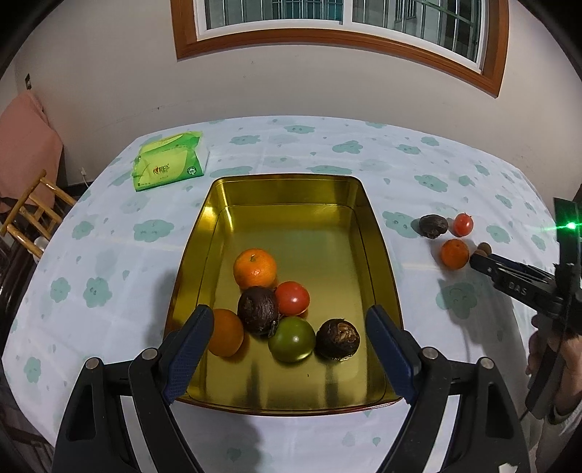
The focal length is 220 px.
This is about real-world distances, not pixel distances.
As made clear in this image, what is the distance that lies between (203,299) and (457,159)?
0.605m

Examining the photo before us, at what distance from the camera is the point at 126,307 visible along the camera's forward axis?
198mm

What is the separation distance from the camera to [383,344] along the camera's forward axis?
8.7 cm

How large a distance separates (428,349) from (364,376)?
0.116 m

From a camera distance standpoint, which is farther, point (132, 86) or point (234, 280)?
point (132, 86)

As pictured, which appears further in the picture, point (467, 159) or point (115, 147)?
point (115, 147)

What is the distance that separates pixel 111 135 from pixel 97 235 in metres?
1.351

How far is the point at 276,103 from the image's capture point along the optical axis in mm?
860

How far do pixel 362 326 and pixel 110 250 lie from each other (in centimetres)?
34.0

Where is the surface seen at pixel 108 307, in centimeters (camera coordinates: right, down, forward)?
(-21.6, 7.2, 19.6)

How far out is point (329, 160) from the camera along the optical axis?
0.365 metres

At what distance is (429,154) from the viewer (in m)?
0.406

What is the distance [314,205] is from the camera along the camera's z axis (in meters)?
0.285

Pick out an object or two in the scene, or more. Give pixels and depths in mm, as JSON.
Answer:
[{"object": "gold tin", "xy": [291, 197], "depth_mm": 277}]

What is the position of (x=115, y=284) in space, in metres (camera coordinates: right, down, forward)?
(-0.218, 0.047, 0.216)

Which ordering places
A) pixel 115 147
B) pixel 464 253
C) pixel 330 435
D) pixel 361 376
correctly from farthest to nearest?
pixel 115 147, pixel 464 253, pixel 361 376, pixel 330 435

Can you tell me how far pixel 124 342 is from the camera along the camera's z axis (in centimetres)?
17.4

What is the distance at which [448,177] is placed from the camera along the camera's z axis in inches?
13.78
